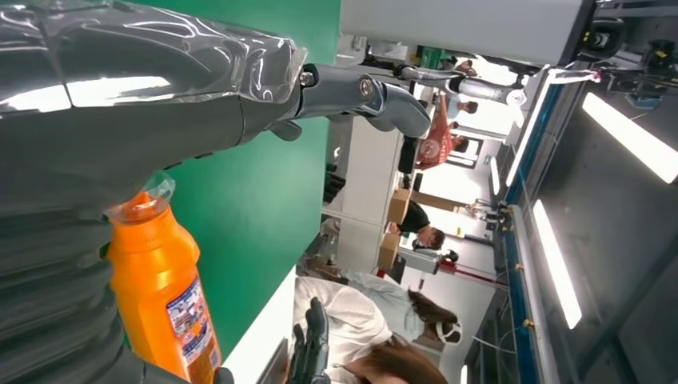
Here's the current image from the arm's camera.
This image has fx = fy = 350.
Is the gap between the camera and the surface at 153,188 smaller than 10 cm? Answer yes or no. no
